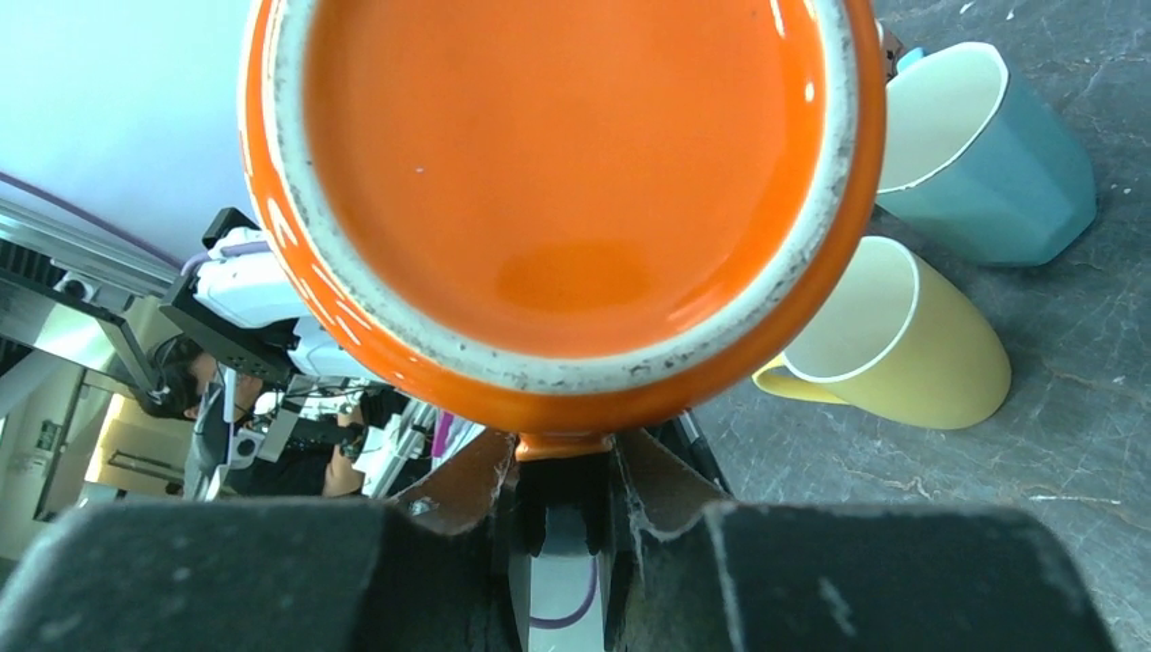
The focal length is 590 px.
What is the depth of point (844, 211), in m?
0.09
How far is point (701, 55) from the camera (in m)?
0.10
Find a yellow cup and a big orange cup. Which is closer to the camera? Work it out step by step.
Yellow cup: at (897, 353), depth ≈ 26.1 cm
Big orange cup: at (565, 179), depth ≈ 9.5 cm
Compare the depths: 9.5 < 26.1
Answer: big orange cup
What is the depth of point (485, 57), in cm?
9.5
